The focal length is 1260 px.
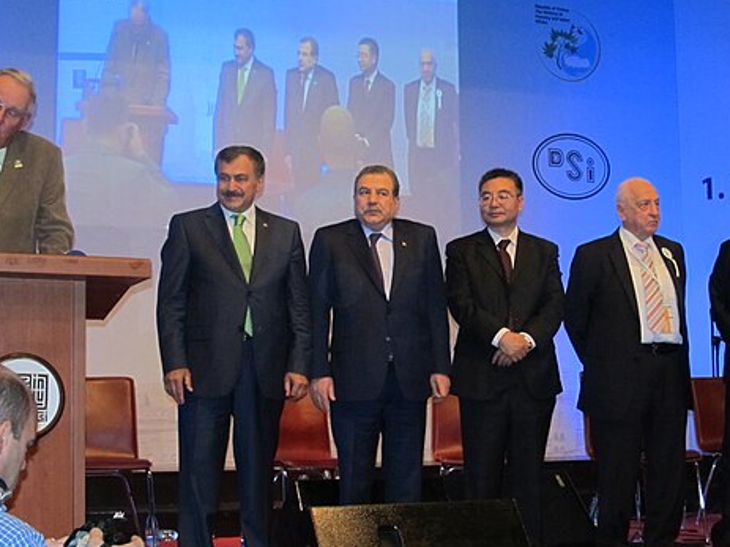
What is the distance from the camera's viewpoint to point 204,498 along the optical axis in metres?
4.41

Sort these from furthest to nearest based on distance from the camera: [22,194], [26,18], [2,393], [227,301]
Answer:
[26,18], [227,301], [22,194], [2,393]

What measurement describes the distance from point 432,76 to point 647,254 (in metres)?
2.84

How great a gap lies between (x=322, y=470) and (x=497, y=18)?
3.40m

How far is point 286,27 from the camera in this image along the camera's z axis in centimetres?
742

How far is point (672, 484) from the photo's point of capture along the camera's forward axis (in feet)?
16.8

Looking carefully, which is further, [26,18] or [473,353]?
[26,18]

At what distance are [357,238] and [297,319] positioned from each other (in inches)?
16.7

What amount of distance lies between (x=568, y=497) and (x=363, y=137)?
306 cm

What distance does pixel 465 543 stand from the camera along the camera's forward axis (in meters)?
3.23

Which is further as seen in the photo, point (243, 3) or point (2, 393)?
point (243, 3)

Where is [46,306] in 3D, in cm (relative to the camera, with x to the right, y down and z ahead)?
(-84, 9, 335)

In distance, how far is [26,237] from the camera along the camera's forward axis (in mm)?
3854

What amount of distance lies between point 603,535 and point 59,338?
263 cm

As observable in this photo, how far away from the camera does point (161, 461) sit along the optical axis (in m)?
7.10

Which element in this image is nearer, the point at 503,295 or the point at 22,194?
the point at 22,194

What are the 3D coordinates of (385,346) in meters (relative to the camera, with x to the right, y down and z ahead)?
(0.08, 0.27, 4.72)

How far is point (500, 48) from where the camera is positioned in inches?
322

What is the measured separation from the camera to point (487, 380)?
4955 millimetres

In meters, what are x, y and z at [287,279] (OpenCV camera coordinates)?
(-0.29, 0.02, 4.67)

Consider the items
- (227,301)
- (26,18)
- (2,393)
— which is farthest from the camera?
(26,18)

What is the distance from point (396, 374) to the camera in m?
4.70

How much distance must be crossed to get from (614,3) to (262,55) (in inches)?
105
